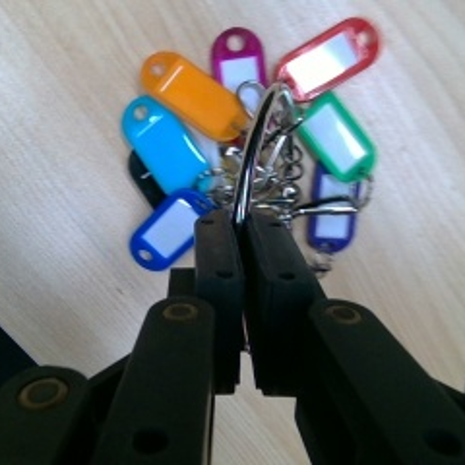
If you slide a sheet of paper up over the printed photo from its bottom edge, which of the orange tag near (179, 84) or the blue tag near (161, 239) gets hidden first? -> The blue tag.
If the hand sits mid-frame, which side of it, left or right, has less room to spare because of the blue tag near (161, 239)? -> Left.
